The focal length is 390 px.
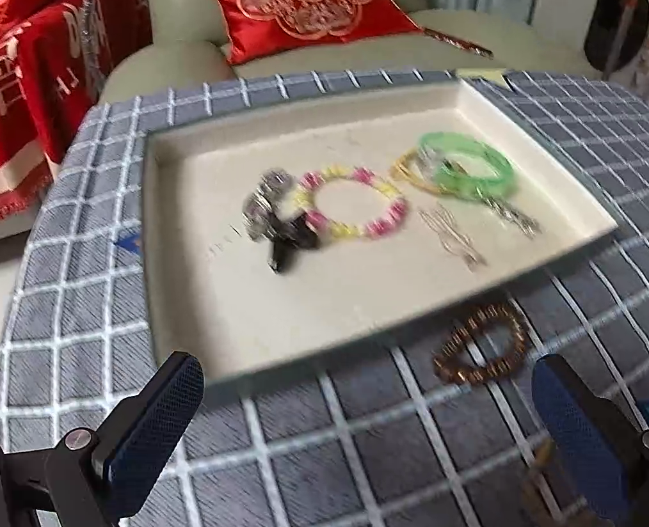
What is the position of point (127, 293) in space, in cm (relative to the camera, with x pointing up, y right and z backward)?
(-1.9, -12.2, -22.2)

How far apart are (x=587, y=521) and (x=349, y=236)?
0.21m

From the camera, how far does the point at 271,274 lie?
22.5 centimetres

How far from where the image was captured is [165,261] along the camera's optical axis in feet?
0.74

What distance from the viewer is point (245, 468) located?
0.16 metres

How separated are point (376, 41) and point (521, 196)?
0.58m

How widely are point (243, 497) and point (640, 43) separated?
2218 mm

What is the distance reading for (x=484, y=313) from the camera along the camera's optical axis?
0.19 metres

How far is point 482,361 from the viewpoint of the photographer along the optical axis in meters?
0.19

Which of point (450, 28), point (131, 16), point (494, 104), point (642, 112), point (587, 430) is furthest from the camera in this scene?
point (131, 16)

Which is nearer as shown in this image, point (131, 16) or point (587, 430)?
point (587, 430)

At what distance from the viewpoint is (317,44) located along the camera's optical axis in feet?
2.28

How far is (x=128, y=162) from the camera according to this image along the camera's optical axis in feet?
1.01

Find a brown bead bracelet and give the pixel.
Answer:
[484,345]

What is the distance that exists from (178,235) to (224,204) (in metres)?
0.04

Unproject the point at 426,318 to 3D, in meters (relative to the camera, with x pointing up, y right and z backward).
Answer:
(-0.026, 0.047, -0.177)

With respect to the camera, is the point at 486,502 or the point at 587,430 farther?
the point at 486,502

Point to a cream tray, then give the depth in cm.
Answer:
(208, 304), 21.3 cm

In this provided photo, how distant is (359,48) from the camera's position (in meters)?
0.68

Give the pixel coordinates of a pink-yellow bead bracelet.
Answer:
(352, 204)
